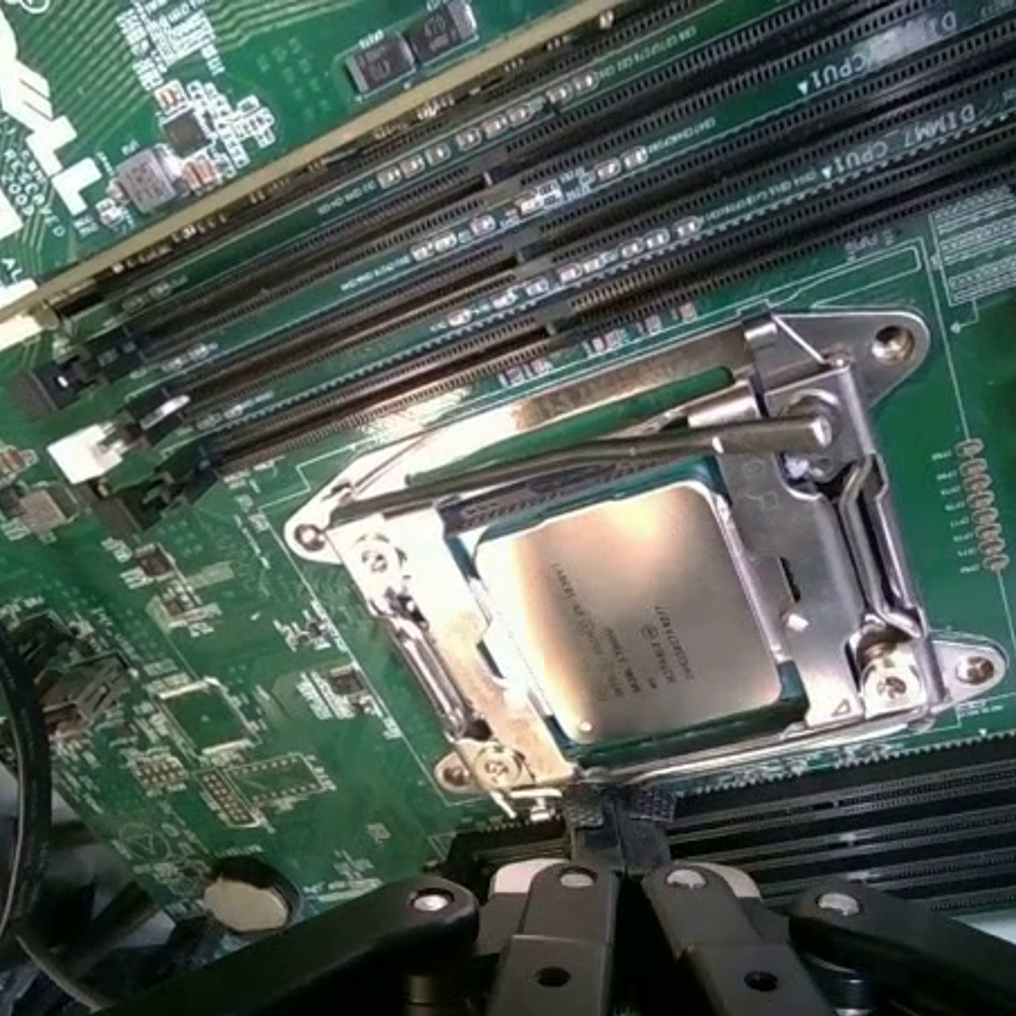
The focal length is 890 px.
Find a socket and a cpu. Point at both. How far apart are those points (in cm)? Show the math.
Socket: at (850, 506), depth ≈ 12.6 cm
Cpu: at (639, 614), depth ≈ 13.8 cm
Gap across the image ≈ 3.3 cm
Depth gap = 13.8 − 12.6 = 1.2 cm
Straight-line distance = √(gap across the image² + depth gap²) = √(3.3² + 1.2²) = 3.5 cm
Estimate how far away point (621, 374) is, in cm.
12.5
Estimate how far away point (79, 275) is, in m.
0.106
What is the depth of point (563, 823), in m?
0.174
